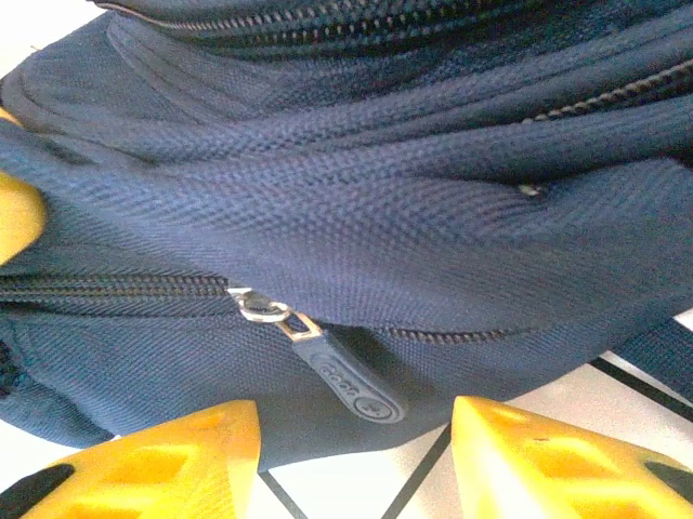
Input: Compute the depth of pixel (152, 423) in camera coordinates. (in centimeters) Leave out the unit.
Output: 9.9
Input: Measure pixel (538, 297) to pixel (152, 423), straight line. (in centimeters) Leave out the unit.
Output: 8.8
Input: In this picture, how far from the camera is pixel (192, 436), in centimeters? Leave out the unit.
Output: 7.4
